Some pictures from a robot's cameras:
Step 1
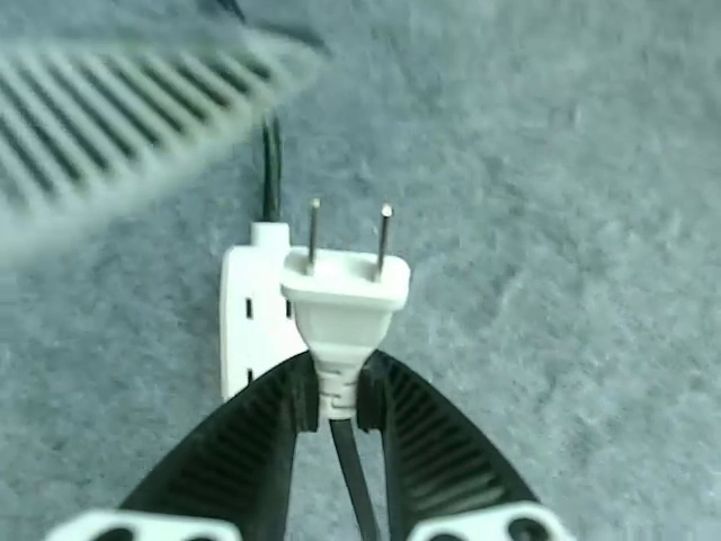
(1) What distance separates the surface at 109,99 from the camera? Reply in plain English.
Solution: The scene depth at the surface at 109,99 is 16.4 cm.
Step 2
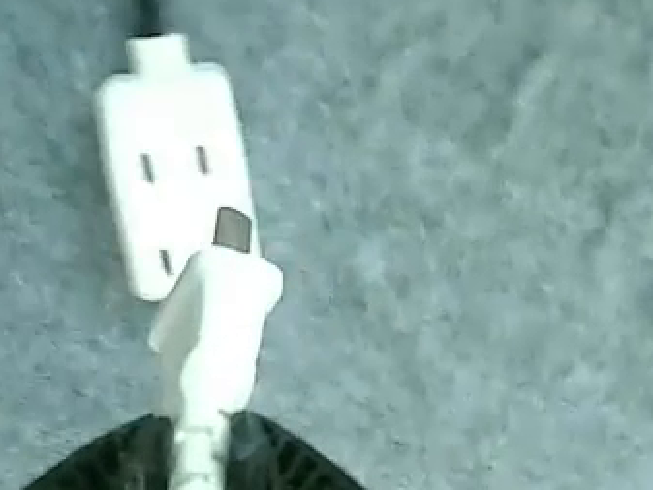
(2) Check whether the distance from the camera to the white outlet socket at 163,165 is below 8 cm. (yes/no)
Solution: no
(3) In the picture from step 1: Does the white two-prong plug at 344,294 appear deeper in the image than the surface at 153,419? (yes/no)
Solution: no
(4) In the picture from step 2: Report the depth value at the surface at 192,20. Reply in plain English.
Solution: The range from the camera to the surface at 192,20 is 19.2 cm.
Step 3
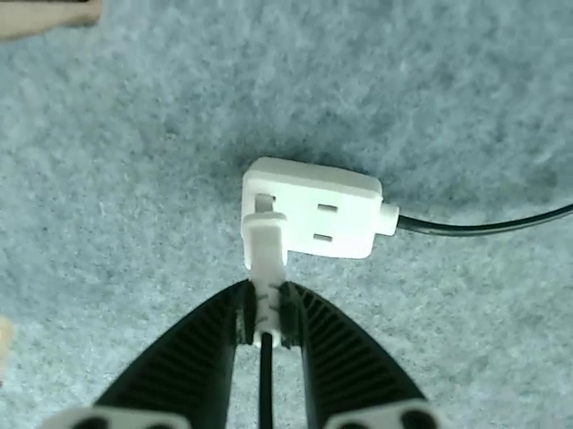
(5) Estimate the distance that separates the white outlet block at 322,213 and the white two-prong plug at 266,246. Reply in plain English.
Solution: Measured point to point, the white outlet block at 322,213 and the white two-prong plug at 266,246 are 3.4 cm apart.
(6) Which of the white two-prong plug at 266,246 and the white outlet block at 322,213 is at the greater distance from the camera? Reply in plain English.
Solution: Between the white two-prong plug at 266,246 and the white outlet block at 322,213, the greater distance from the camera belongs to the white outlet block.
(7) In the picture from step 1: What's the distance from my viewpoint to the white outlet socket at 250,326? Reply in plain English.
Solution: The white outlet socket at 250,326 lies at roughly 15.6 cm from the camera.
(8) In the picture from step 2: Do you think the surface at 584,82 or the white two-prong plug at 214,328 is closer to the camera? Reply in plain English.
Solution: From the camera's viewpoint, the closer of the surface at 584,82 and the white two-prong plug at 214,328 is the white two-prong plug at 214,328.
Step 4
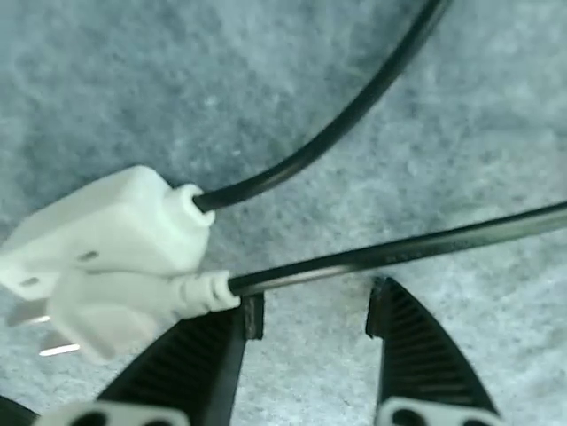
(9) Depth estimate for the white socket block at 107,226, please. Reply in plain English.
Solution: From the lens, the white socket block at 107,226 is about 9.1 cm away.
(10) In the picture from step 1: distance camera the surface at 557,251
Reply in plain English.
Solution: Along the camera's viewing axis, the surface at 557,251 is 17.9 cm out.
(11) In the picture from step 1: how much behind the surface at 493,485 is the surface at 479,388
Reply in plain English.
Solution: The surface at 479,388 is more remote from the camera than the surface at 493,485 by 9.8 cm.
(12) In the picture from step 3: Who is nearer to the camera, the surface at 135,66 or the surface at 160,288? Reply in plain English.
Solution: Looking at the surface at 135,66 and the surface at 160,288, the camera sits closer to the surface at 135,66.
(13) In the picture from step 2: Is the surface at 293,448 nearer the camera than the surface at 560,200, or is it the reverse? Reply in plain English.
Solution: Of the surface at 293,448 and the surface at 560,200, the shallower in depth is the surface at 293,448.
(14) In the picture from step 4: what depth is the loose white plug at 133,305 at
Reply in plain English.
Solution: The depth of the loose white plug at 133,305 is 9.3 cm.
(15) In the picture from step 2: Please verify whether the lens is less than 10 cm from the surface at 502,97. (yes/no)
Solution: no
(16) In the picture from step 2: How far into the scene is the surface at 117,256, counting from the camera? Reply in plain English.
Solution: The surface at 117,256 is at a depth of 21.0 cm.
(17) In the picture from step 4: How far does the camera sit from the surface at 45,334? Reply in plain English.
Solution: The range from the camera to the surface at 45,334 is 14.8 cm.
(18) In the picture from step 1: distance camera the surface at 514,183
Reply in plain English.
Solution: Measured from the camera, the surface at 514,183 is 17.6 cm away.
